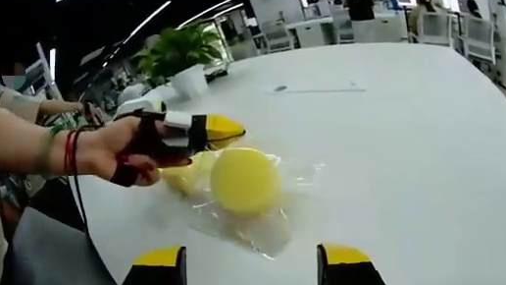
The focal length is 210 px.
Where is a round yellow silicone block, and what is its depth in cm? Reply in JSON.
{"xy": [244, 178], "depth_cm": 22.9}
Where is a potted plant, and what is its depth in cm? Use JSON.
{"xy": [182, 50], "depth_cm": 71.7}
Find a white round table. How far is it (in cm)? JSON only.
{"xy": [427, 160], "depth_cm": 21.2}
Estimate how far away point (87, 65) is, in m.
4.20
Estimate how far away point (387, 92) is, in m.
0.38
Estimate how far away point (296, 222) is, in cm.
22.8
